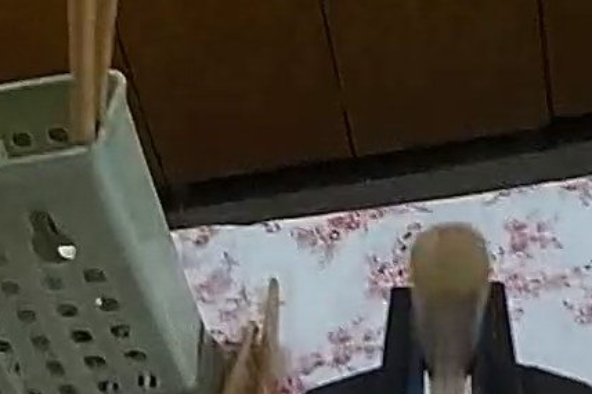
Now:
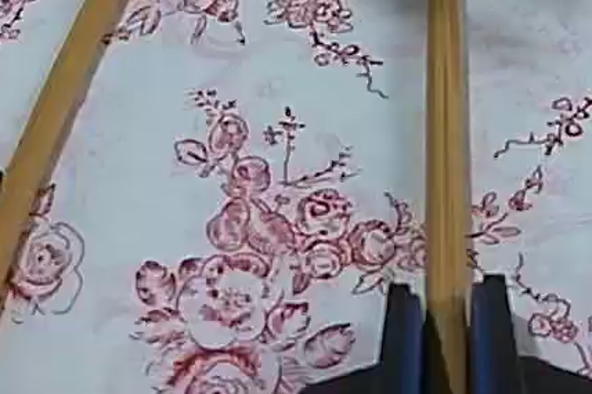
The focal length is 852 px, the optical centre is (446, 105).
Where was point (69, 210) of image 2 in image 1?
out of view
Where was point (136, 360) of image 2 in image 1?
out of view
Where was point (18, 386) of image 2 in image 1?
out of view
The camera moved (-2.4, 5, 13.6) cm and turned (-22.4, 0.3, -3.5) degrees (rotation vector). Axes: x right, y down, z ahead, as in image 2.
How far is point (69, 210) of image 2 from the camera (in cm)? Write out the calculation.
In image 1: out of view, so can't triangulate
Depth ≈ 14.7 cm
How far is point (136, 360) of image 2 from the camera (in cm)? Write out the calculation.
In image 1: out of view, so can't triangulate
Depth ≈ 12.8 cm
